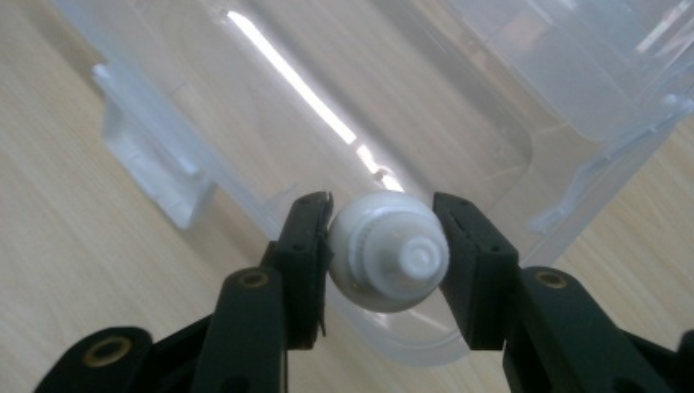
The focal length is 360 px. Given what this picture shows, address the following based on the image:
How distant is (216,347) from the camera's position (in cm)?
5.3

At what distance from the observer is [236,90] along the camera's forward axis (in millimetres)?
248

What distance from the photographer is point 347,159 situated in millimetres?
250

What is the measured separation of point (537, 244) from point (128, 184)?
28.7 cm

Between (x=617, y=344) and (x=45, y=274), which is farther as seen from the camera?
(x=45, y=274)

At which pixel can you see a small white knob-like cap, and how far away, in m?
[390,249], 0.074 m

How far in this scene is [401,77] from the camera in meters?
0.260

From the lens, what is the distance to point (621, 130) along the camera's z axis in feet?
0.887

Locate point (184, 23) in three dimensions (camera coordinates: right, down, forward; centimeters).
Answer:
(-11.4, -12.3, 24.9)

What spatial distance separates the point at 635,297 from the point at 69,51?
43.6 cm

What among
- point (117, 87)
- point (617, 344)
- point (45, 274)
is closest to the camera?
point (617, 344)

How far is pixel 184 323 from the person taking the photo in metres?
0.229

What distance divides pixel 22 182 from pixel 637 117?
1.450 feet

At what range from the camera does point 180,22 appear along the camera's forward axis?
0.249 meters

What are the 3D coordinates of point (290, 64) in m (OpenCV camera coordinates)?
(-0.039, -0.095, 0.253)

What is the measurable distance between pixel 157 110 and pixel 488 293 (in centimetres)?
14.4

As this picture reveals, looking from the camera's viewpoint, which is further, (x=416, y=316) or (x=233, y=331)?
(x=416, y=316)

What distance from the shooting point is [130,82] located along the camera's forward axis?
5.91 inches
